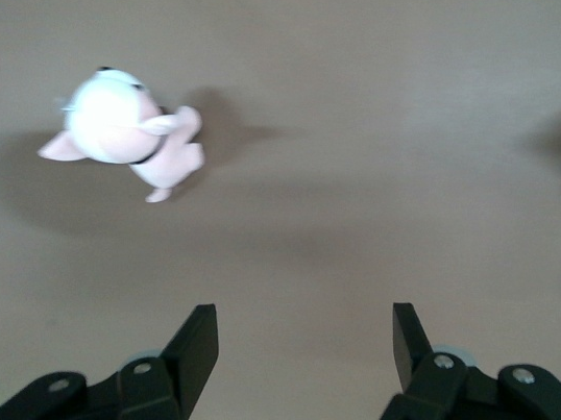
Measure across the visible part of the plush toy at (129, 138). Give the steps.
Physical size ≈ 18.1 cm
Edges: (67, 105), (191, 172)
Size in pixels = √((191 − 67)² + (172 − 105)²) = 141 px
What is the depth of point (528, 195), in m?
0.533
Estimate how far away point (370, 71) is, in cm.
55.5
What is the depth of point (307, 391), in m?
0.613
